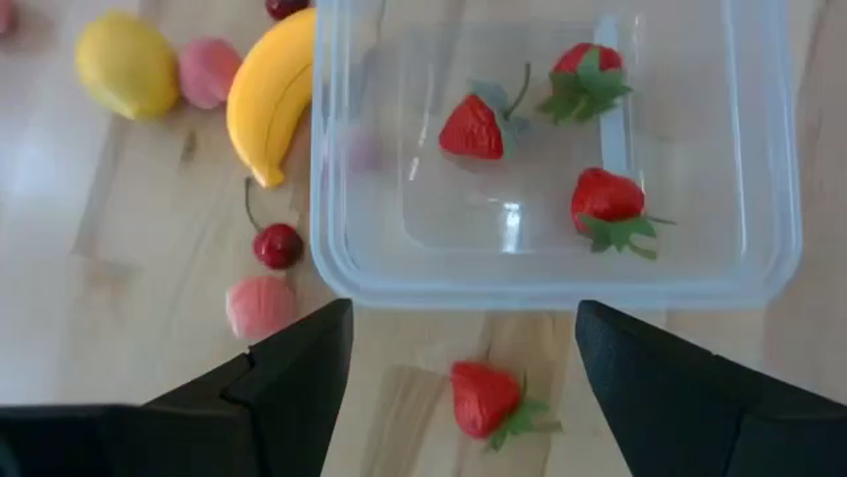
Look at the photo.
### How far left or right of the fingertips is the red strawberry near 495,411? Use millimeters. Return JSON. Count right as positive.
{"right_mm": 20}

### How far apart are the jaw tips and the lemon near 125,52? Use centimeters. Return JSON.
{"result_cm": 20}

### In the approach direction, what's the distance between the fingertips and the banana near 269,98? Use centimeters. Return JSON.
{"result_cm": 11}

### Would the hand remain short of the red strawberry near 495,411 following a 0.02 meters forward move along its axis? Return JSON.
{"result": true}

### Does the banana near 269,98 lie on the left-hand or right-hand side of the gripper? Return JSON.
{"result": "left"}

